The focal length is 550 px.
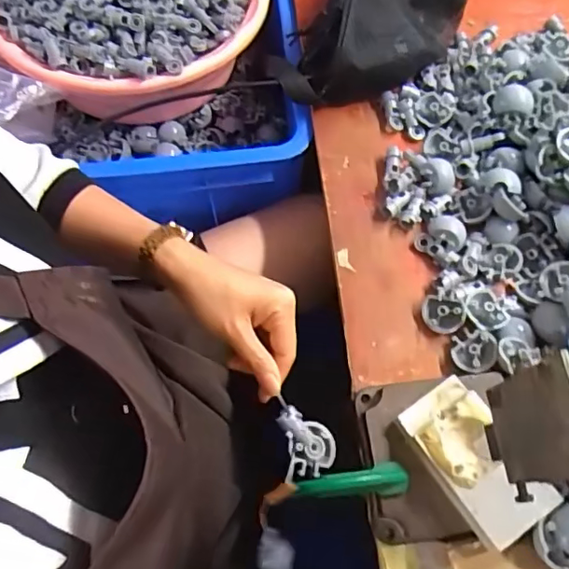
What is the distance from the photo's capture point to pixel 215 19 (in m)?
0.637

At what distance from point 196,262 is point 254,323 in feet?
0.212

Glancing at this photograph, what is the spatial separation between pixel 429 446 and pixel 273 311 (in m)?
0.149

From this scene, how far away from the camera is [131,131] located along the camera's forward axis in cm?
72.0

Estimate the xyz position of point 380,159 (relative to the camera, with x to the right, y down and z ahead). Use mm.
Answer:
(100, -132, 566)

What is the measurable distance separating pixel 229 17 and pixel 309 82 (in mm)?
159

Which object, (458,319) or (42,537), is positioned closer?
(42,537)

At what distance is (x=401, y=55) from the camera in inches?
21.72

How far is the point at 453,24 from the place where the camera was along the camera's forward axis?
1.922ft

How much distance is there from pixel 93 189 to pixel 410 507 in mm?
360

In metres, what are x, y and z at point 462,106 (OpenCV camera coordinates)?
(0.185, -0.185, 0.558)

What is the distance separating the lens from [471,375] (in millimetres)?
453

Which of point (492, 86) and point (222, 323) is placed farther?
point (492, 86)

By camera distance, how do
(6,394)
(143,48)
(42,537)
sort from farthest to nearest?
(143,48), (6,394), (42,537)

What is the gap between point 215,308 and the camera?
16.25 inches

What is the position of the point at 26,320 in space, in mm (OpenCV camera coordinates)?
(-134, 18, 287)

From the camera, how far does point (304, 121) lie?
588mm

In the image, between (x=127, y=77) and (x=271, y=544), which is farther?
(x=127, y=77)

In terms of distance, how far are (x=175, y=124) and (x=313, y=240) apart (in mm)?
250

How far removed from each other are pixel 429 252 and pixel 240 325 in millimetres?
207

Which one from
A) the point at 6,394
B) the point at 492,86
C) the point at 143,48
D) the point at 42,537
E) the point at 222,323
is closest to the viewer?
the point at 42,537

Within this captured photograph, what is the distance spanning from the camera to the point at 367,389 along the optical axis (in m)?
0.463

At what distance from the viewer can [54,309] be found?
0.304m
